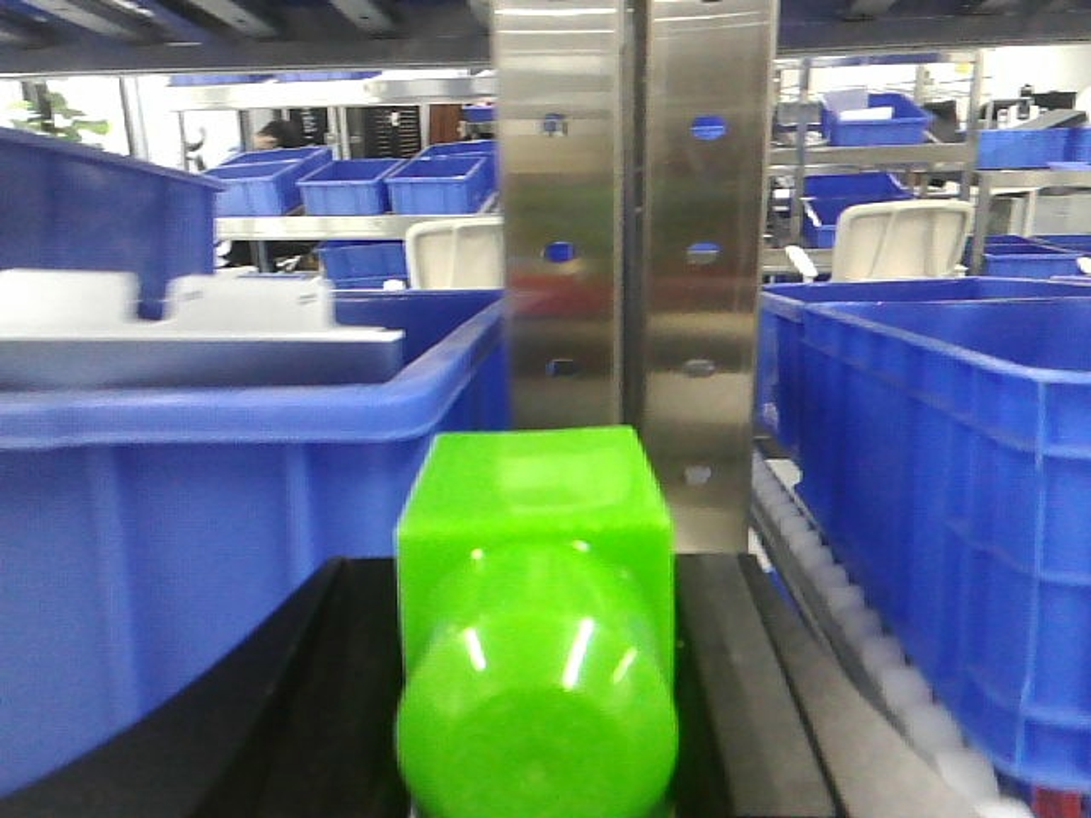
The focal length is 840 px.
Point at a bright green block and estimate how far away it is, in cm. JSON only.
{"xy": [532, 564], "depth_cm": 8.7}
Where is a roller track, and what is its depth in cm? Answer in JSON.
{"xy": [853, 616], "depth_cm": 48.2}
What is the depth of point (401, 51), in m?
0.990
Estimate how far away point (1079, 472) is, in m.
0.301
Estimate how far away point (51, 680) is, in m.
0.292
